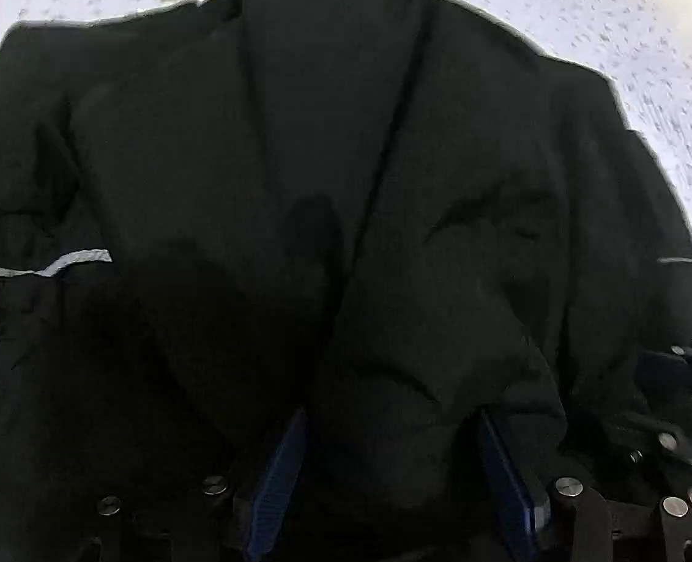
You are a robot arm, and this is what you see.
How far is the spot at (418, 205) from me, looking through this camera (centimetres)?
12.5
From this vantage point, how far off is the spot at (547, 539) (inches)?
2.2
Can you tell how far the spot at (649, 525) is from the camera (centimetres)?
4.9
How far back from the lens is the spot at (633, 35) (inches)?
16.9
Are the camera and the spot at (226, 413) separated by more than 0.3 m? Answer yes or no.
No
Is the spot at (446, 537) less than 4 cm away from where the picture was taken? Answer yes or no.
No
